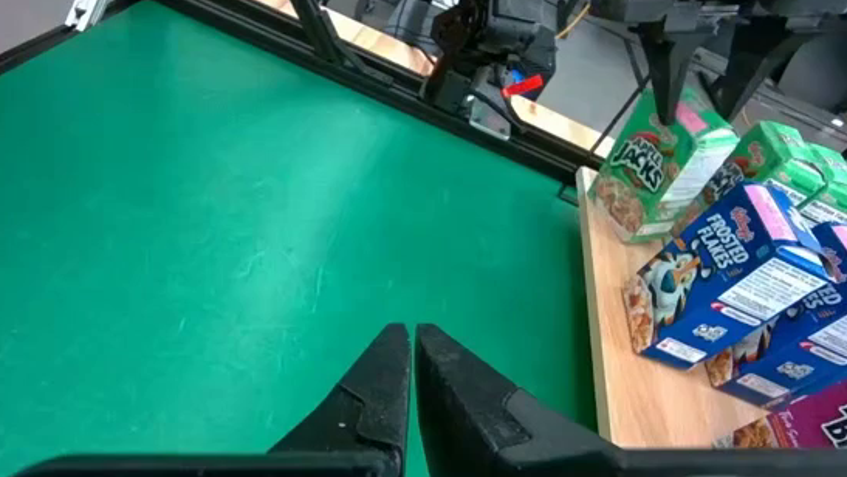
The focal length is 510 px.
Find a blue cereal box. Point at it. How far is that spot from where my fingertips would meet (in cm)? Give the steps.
Where the fingertips would meet: pixel (421, 352), depth: about 10.9 cm
Blue cereal box: pixel (742, 265), depth: about 30.4 cm
Forward = object depth - fingertip depth = 30.4 - 10.9 = 19.5 cm
Right of the fingertips: about 21.6 cm
Down from the fingertips: about -1.9 cm
Distance = sqrt(forward^2 + right^2 + down^2) = sqrt(19.5^2 + 21.6^2 + (-1.9)^2) = 29.2 cm
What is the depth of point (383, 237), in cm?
43.3
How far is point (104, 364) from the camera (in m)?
0.286
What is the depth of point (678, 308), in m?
0.343
